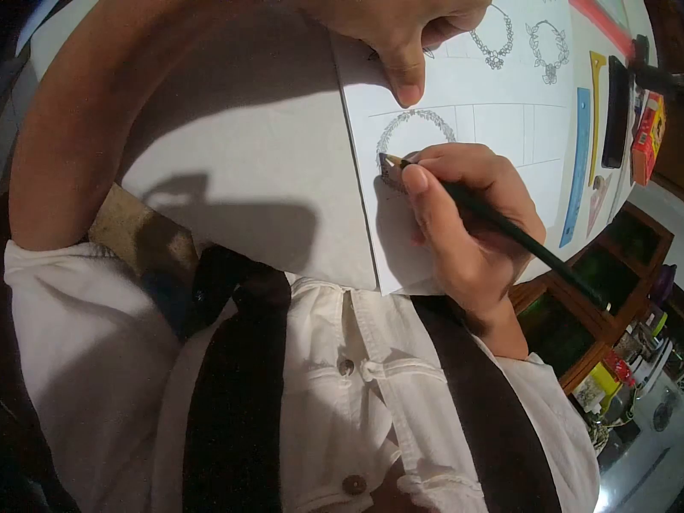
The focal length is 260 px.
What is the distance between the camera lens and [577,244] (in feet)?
0.90

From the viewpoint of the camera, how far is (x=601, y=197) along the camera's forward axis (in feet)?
0.77

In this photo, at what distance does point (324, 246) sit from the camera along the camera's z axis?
0.18m

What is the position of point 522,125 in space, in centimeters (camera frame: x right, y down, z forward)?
(14.4, -10.6, 15.5)

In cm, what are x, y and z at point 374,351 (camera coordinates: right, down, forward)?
(2.5, 7.5, 19.8)

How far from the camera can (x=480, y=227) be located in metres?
0.13

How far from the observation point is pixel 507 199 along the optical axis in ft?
0.35

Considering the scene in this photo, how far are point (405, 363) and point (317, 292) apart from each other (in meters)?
0.11

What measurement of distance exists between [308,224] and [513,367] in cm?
25.4

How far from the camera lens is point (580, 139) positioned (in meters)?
0.17

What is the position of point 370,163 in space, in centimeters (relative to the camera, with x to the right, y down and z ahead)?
(1.7, -5.6, 15.3)

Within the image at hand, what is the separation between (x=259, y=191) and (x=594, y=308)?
94.2 cm

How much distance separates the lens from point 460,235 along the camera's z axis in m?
0.13

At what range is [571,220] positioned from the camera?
0.24m

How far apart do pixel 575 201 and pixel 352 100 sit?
0.970 ft

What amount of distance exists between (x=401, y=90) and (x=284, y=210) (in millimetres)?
100

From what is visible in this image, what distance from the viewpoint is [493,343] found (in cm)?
24.4
